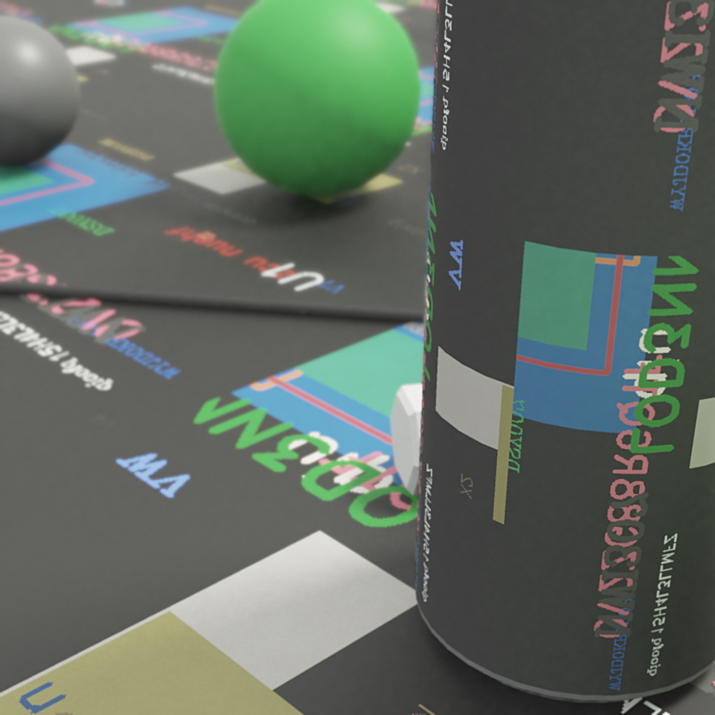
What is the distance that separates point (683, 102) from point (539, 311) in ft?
0.105

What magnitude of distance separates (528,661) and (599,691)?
0.011 metres

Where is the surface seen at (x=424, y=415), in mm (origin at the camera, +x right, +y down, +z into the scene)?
(10, 9, 190)

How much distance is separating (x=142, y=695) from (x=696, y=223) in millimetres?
109

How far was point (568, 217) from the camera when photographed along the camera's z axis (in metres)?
0.154

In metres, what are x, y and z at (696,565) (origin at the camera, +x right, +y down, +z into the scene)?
(0.049, 0.030, 0.178)

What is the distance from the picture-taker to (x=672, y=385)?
16.3 cm

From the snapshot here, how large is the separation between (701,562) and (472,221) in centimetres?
6.1

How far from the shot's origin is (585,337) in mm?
160

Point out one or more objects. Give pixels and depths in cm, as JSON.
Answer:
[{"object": "ball", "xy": [317, 93], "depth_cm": 36.7}]

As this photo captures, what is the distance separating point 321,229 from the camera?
380mm

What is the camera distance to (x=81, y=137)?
469 millimetres

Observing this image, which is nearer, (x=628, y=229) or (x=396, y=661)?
(x=628, y=229)

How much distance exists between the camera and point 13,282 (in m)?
0.331

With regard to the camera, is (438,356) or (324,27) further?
(324,27)

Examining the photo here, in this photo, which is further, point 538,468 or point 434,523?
point 434,523

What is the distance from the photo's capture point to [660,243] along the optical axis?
154mm

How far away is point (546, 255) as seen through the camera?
15.8 centimetres
